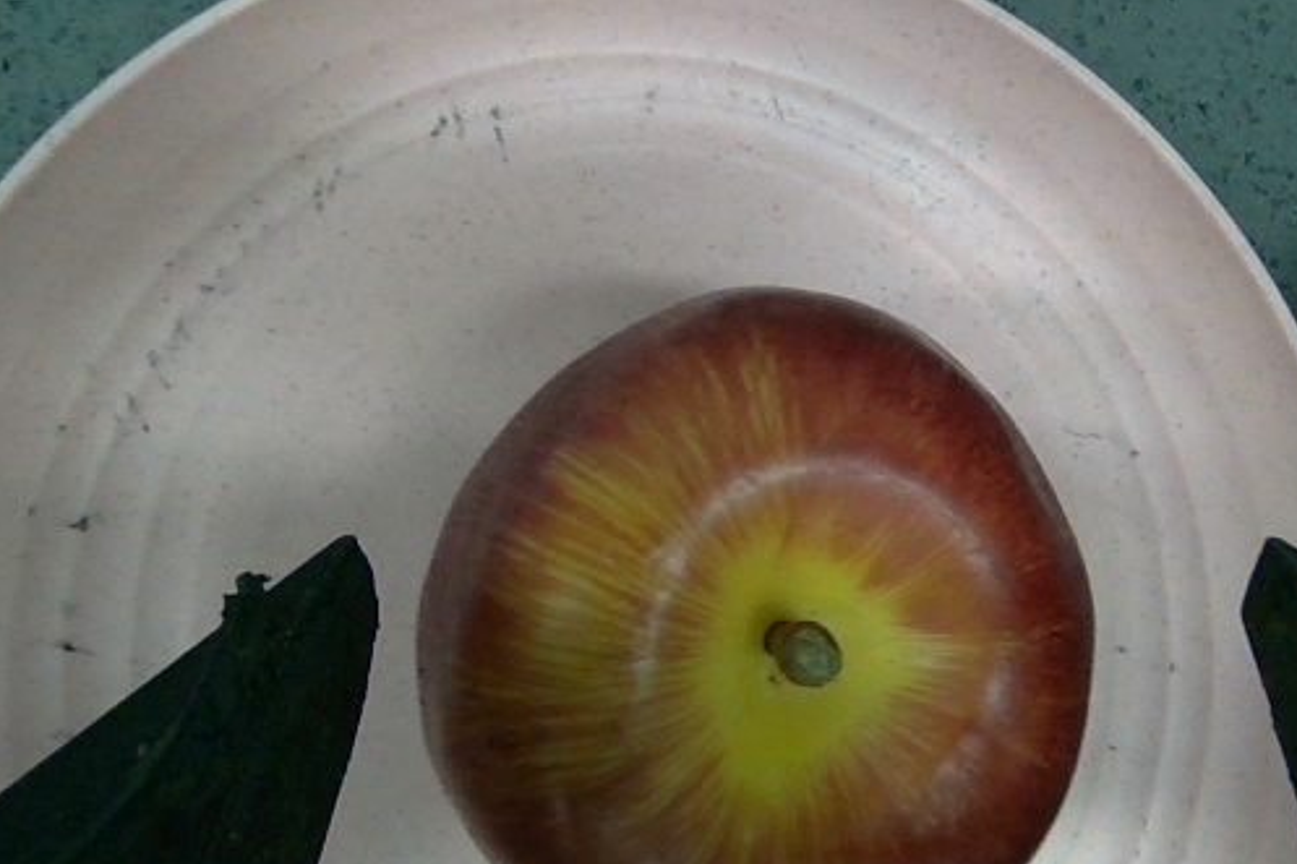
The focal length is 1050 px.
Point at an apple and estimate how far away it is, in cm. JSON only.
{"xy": [758, 776], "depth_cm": 10.0}
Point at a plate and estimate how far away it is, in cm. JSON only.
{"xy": [651, 134], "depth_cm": 17.9}
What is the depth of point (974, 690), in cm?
10.3
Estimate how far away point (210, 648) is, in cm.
8.1
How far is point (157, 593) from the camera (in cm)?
15.5
